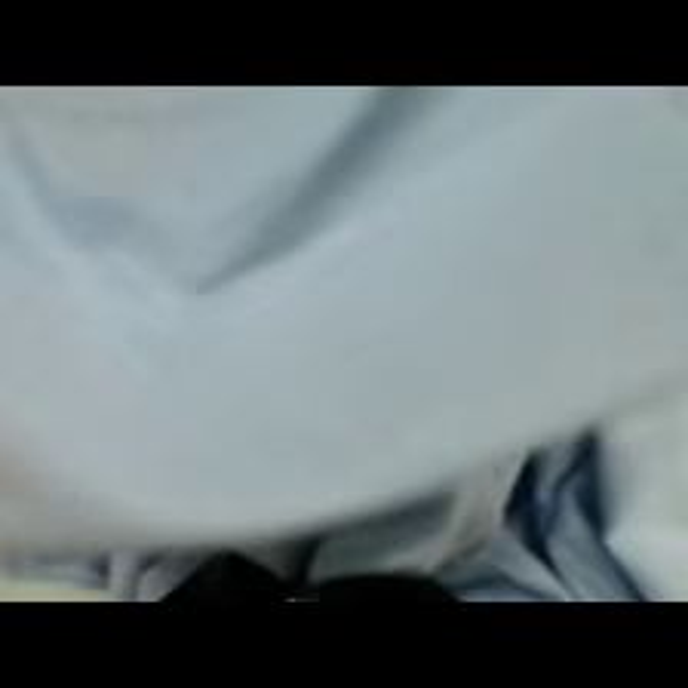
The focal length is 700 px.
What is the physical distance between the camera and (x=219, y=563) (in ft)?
0.48
